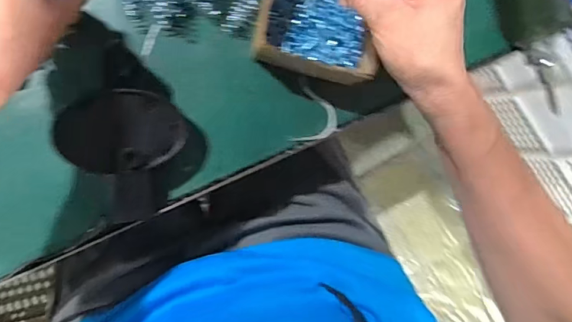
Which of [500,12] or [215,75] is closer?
[215,75]

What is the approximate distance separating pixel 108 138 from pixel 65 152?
32mm

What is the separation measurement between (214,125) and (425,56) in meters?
0.18

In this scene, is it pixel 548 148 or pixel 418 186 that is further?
pixel 548 148

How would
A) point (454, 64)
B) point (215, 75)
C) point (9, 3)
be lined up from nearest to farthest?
point (9, 3) → point (454, 64) → point (215, 75)

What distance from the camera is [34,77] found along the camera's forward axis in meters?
0.35

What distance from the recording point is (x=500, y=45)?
1.375 feet

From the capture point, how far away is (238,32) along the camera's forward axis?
1.213 ft

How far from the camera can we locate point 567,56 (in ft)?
2.20

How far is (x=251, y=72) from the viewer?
379 mm

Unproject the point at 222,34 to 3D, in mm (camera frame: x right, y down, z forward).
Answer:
(-56, -110, 367)

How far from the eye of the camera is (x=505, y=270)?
0.35 m

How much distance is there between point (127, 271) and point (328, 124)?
0.784ft

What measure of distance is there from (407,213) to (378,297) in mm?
183

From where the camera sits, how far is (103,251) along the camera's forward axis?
42.2 cm

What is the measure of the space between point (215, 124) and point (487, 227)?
226 millimetres

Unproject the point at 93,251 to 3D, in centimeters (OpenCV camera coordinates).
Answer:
(-19.2, 8.9, 42.4)

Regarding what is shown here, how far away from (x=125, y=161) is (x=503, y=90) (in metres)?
0.71

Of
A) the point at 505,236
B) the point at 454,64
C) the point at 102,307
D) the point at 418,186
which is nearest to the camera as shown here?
the point at 454,64

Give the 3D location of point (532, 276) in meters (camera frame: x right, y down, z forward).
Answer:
(0.168, 0.078, 0.331)

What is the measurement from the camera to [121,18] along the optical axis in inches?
13.95

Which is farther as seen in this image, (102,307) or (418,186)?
(418,186)

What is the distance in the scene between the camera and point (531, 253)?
32.7 cm
